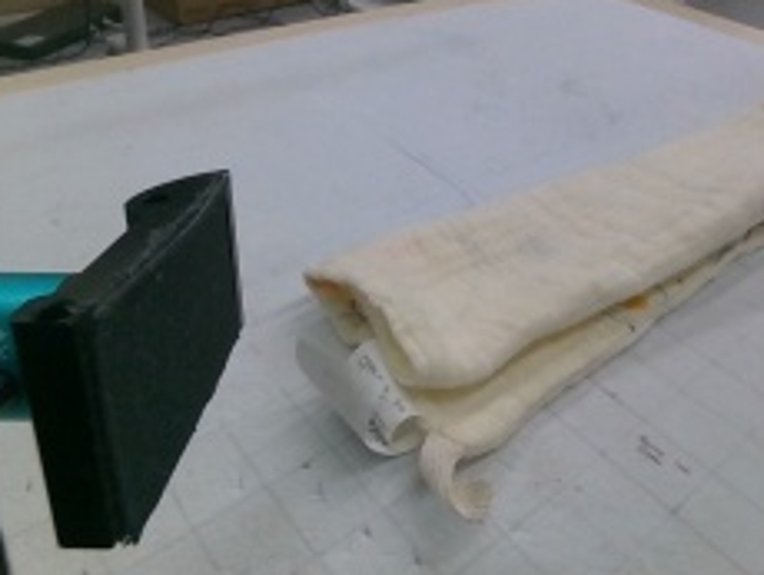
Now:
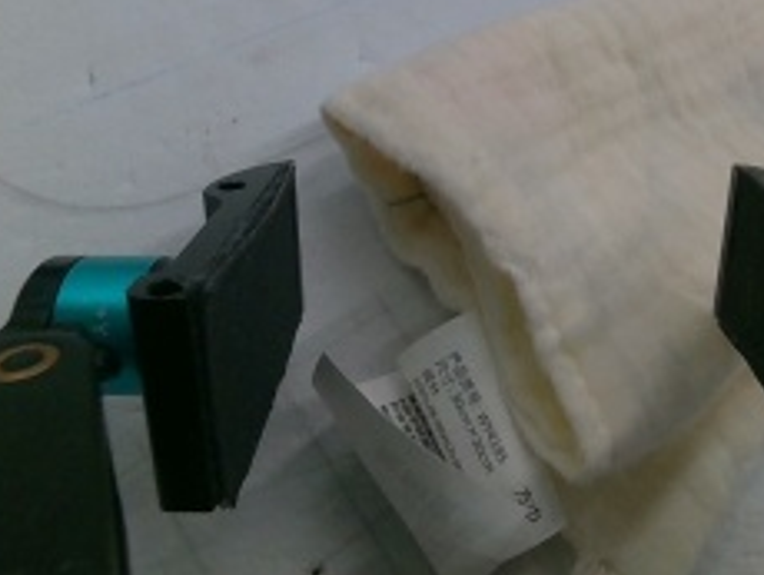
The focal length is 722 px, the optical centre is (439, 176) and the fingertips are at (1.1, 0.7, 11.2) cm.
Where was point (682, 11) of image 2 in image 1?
[490, 217]
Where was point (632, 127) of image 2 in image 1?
[463, 270]
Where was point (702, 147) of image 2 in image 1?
[502, 275]
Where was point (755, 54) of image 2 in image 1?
[533, 231]
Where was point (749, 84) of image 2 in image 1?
[529, 244]
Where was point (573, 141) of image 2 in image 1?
[431, 276]
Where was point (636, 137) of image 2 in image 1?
[465, 274]
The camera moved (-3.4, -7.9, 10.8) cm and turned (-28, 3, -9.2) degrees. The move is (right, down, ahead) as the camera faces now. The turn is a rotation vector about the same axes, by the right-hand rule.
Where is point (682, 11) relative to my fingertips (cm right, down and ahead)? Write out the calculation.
In image 1: (490, 217)
Lens distortion: small
With the camera's turn undone = (490, 217) rotated by (28, -3, 9.2) degrees = (477, -149)
Disparity in x = 477 - 682 = -205 px
Pixels from centre = 477 - 439 = 38 px
Depth = (focal length * move right - pixels from centre * move ahead) / disparity = (722 * (-3.4) - 38 * 10.8) / (-205) = (-2454.8 - 410.4) / (-205) = -2865.2 / (-205) = 14.0 cm
Right of the camera = (x - centre x) * depth / focal length = (682 - 439) * 14.0 / 722 = 4.7 cm
Down from the camera = (y - centre y) * depth / focal length = (11 - 176) * 14.0 / 722 = -3.2 cm
From the fingertips = (right, down, depth) - fingertips = (4.7, -3.2, 14.0) - (1.1, 0.7, 11.2) = (3.6, -3.9, 2.8) cm
Between the fingers? no
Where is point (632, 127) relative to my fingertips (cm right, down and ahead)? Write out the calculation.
In image 1: (463, 270)
Lens distortion: small
With the camera's turn undone = (463, 270) rotated by (28, -3, 9.2) degrees = (439, -94)
Disparity in y = -94 - 127 = -221 px
Pixels from centre = -94 - 176 = -270 px
Depth = (focal length * move down - pixels from centre * move ahead) / disparity = (722 * (-7.9) - (-270) * 10.8) / (-221) = (-5703.8 - (-2916)) / (-221) = -2787.8 / (-221) = 12.6 cm
Right of the camera = (x - centre x) * depth / focal length = (632 - 439) * 12.6 / 722 = 3.4 cm
Down from the camera = (y - centre y) * depth / focal length = (127 - 176) * 12.6 / 722 = -0.9 cm
From the fingertips = (right, down, depth) - fingertips = (3.4, -0.9, 12.6) - (1.1, 0.7, 11.2) = (2.3, -1.6, 1.4) cm
Between the fingers? no
